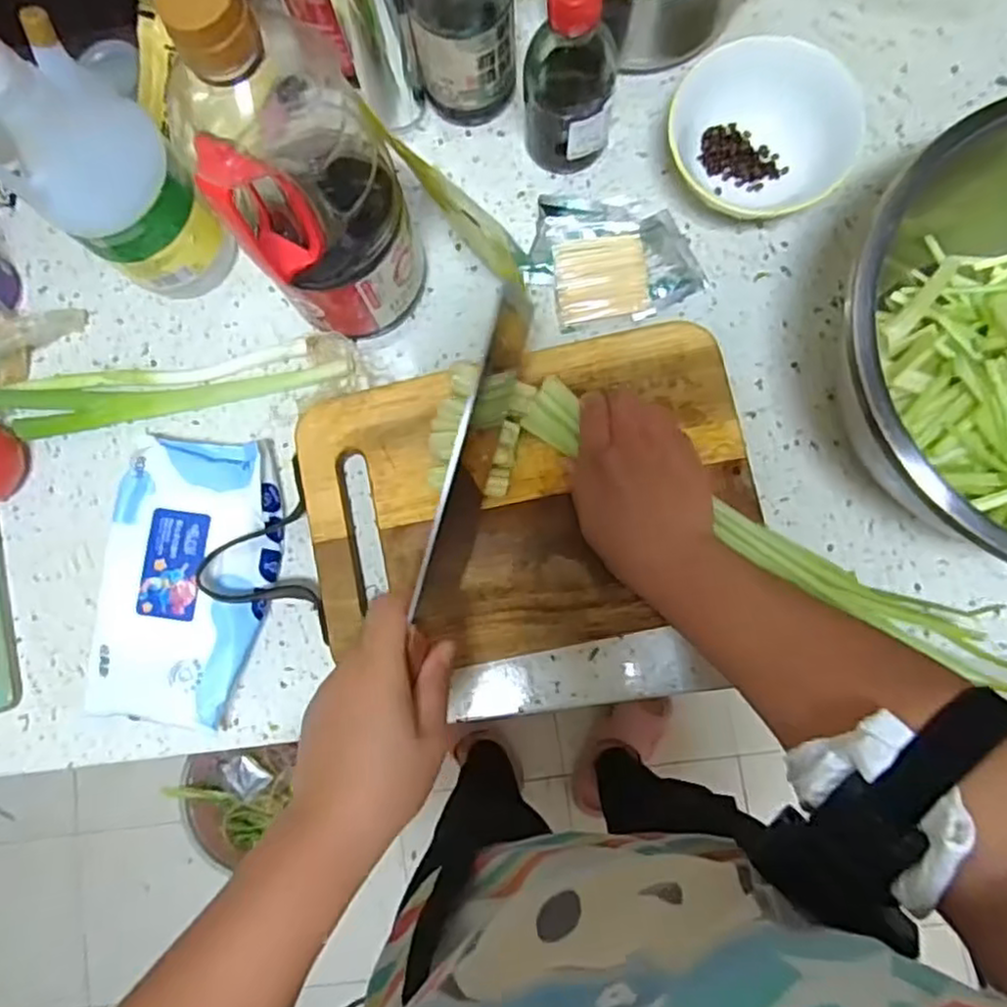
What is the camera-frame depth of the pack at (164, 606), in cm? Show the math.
Edges: (210, 440), (169, 726)
Actual size parallel to the image plane ≈ 20.4 cm
Apparent size = √((210 - 169)² + (726 - 440)²) = 289 px
Focal length ≈ 690 px
Depth = focal length × actual size / apparent size = 690 × 20.4 / 289 = 48.7 cm
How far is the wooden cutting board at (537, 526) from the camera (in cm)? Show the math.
Edges: (312, 549), (746, 458)
Actual size parallel to the image plane ≈ 30.2 cm
Apparent size = √((746 - 312)² + (549 - 458)²) = 443 px
Depth = focal length × actual size / apparent size = 690 × 30.2 / 443 = 47.0 cm
